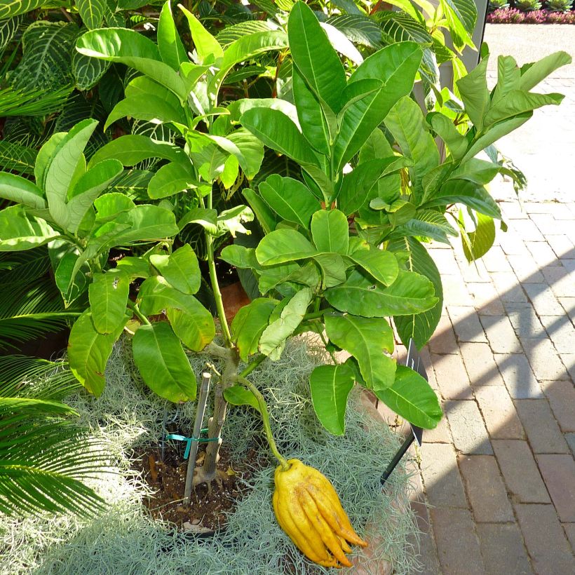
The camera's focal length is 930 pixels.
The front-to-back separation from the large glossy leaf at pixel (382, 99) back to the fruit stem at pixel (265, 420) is 0.2 meters.
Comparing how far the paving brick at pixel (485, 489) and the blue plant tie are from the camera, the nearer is the blue plant tie.
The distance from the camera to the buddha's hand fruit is 1.2 meters.
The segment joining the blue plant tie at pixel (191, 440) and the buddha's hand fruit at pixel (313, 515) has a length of 0.3 meters.
